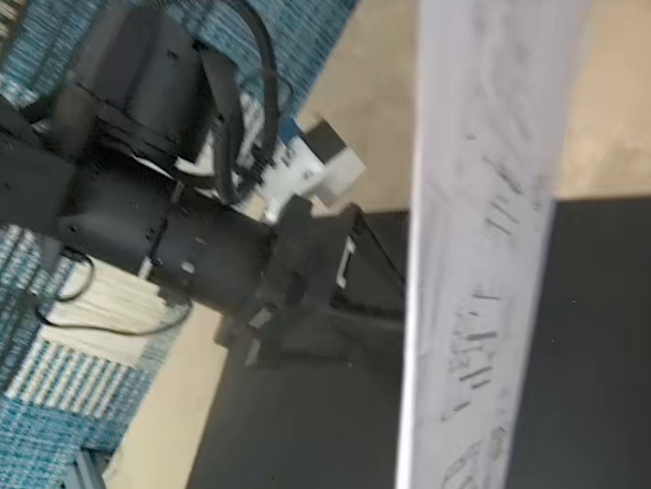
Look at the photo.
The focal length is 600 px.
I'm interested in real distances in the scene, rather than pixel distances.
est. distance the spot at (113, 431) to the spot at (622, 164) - 64.0 cm
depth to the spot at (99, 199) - 33.1 cm
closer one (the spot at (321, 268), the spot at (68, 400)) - The spot at (321, 268)
